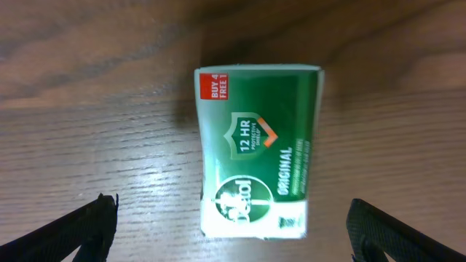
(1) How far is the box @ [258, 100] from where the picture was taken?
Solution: 10.0 cm or so.
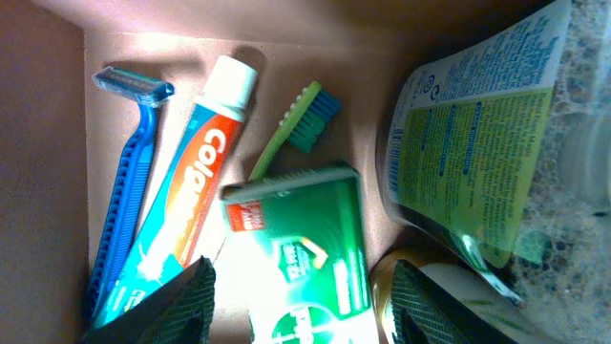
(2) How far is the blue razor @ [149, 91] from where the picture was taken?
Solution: 12.8 cm or so.
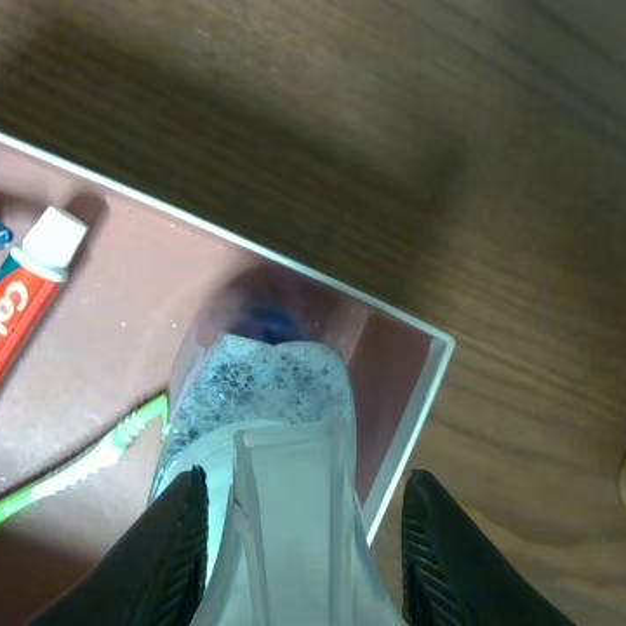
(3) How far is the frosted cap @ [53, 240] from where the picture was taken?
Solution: 20.7 cm or so.
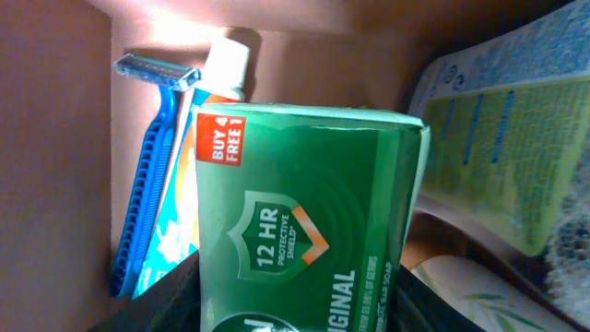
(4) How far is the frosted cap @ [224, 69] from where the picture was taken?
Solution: 12.6 cm or so.
